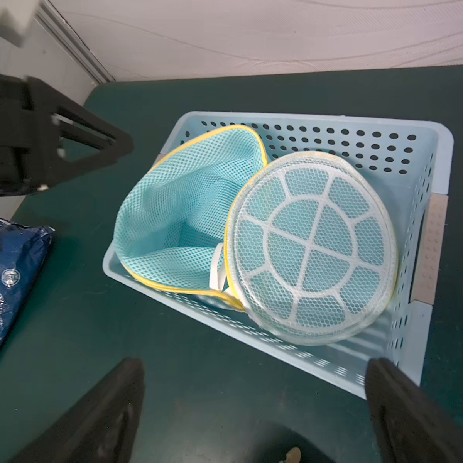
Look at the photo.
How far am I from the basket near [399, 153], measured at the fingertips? ~263 mm
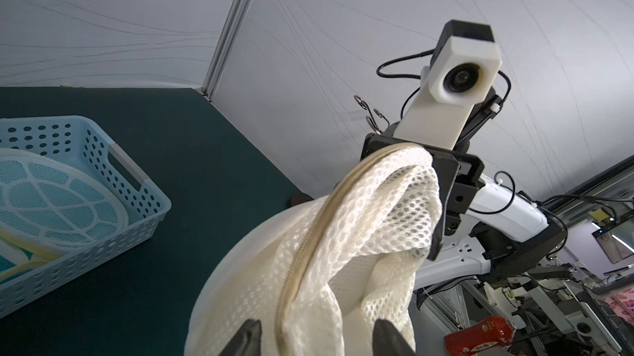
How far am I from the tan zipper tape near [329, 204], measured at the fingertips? ~50 mm
